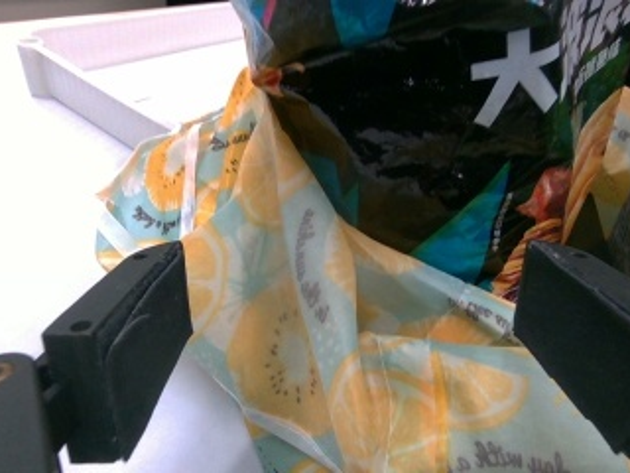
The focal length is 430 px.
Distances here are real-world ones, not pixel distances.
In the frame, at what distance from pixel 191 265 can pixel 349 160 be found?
57mm

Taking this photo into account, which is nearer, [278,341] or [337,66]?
[337,66]

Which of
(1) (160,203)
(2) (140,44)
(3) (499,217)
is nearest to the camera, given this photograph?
(3) (499,217)

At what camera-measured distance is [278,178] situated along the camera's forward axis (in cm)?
12.9

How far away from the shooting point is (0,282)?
188mm

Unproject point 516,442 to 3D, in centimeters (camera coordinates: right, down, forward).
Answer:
(5.8, 5.9, 12.2)

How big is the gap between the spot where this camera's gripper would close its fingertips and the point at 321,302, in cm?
1.9

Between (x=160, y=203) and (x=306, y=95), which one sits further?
(x=160, y=203)

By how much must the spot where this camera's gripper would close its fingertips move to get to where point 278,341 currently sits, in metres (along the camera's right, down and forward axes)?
(-0.020, 0.026, 0.020)

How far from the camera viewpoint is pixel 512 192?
5.05 inches

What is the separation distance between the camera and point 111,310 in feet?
0.226

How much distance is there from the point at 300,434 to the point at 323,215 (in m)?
0.069

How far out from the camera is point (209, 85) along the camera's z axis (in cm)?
37.1

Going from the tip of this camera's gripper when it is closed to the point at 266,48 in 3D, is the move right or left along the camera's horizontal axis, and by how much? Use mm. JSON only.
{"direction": "left", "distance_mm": 22}

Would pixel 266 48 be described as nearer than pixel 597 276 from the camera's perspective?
No

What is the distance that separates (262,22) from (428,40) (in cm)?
4.2

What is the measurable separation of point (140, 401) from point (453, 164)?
9.9cm

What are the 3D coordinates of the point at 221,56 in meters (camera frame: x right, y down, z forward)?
(-0.094, -0.180, 0.425)

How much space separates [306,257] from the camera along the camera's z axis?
127mm

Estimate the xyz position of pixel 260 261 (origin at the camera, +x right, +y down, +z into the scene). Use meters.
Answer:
(-0.017, 0.008, 0.134)

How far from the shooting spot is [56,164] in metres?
0.254

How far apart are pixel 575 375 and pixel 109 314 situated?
0.082 metres

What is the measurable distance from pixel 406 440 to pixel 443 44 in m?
0.111

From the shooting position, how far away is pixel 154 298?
0.265 ft

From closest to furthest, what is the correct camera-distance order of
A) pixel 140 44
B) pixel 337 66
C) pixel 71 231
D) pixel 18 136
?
pixel 337 66, pixel 71 231, pixel 18 136, pixel 140 44

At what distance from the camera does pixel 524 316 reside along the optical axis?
94 mm

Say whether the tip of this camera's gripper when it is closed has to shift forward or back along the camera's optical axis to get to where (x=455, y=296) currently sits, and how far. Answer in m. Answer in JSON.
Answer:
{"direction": "forward", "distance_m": 0.024}
